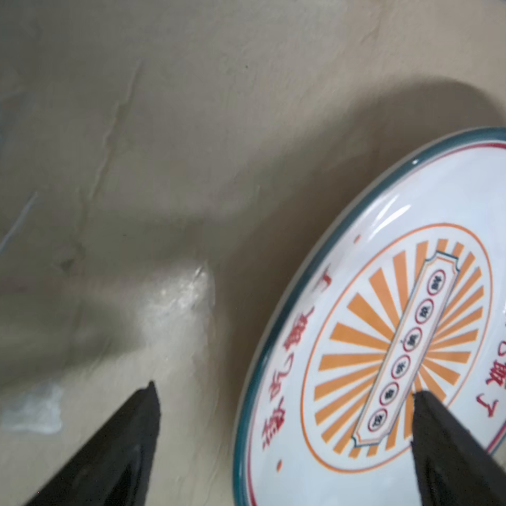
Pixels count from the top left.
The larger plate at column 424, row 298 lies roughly 9.4 centimetres from the fingertips.
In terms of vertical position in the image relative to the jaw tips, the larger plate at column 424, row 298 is further up.
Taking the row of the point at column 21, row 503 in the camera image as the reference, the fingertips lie above it.
